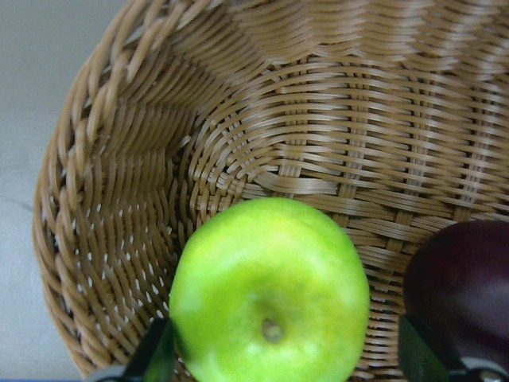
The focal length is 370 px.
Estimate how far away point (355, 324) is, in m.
0.137
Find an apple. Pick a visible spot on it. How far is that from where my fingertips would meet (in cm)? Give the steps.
Where the fingertips would meet: pixel (283, 324), depth ≈ 16.0 cm
Apple: pixel (269, 294), depth ≈ 13.3 cm
Forward = object depth - fingertip depth = 13.3 - 16.0 = -2.7 cm
Right of the fingertips ≈ -0.7 cm
Down from the fingertips ≈ -2.0 cm
Total distance = √(forward² + right² + down²) = √((-2.7)² + (-0.7)² + (-2.0)²) = 3.4 cm
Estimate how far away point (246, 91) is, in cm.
18.6
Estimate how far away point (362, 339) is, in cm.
14.1
